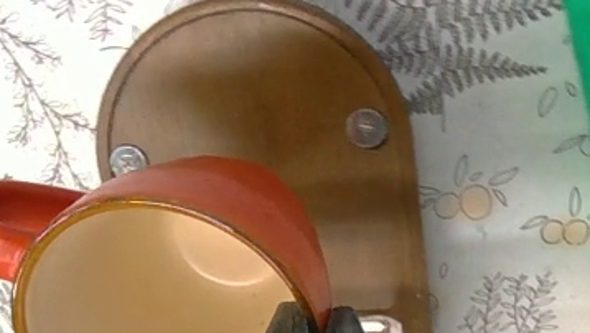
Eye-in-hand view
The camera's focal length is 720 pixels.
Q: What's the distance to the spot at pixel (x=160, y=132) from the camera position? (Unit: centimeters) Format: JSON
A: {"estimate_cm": 22.4}
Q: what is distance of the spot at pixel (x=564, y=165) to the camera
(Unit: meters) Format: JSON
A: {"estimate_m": 0.236}
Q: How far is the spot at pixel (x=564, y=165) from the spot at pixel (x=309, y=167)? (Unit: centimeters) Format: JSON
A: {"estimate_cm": 8.7}
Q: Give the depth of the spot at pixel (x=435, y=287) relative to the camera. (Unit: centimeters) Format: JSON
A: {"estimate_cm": 25.7}
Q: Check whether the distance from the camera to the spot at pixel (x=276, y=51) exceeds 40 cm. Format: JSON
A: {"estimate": false}
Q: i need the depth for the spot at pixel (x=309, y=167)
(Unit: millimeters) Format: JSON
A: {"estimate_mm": 221}
